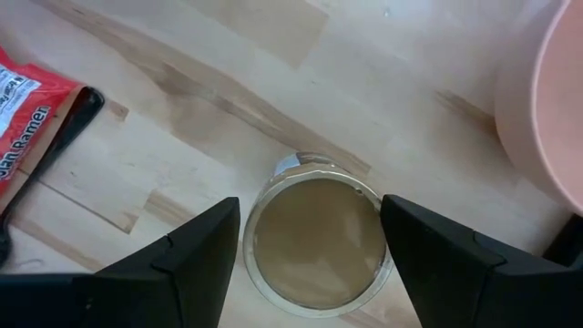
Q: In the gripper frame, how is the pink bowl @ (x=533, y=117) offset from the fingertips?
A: right 104 mm, up 27 mm and forward 41 mm
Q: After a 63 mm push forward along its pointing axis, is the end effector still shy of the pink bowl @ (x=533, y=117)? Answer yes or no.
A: no
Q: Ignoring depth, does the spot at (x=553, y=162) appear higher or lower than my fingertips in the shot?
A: higher
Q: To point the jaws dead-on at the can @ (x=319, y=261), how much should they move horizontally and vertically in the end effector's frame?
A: right 1 mm and down 21 mm
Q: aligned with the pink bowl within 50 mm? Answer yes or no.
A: no
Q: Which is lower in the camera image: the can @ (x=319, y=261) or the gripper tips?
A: the can @ (x=319, y=261)
